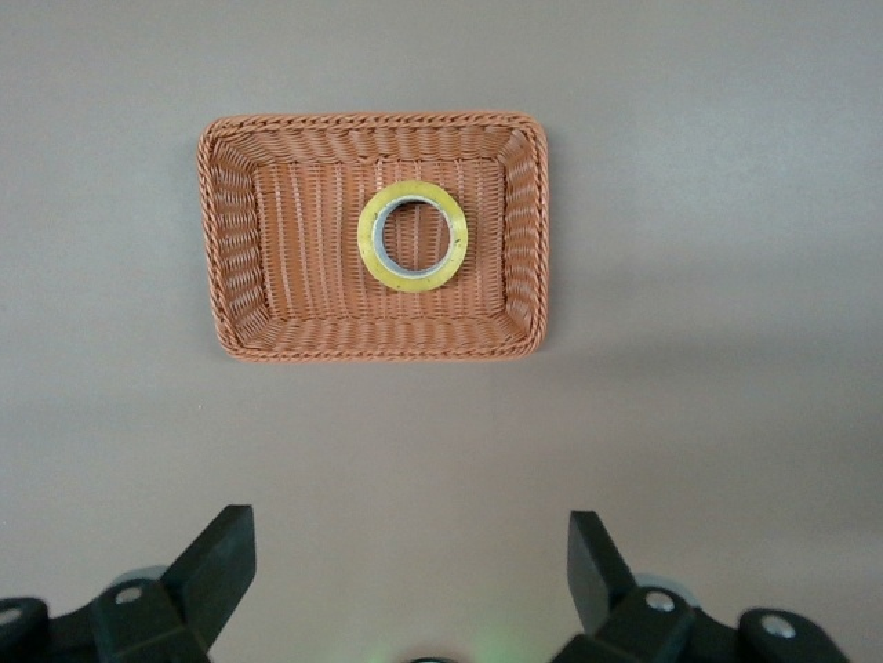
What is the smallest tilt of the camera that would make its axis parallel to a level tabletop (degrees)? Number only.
80
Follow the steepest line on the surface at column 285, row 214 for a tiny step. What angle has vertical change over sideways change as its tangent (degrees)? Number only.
1
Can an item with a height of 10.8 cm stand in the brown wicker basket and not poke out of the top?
Nope
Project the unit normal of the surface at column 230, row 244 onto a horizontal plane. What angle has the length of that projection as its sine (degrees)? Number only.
69
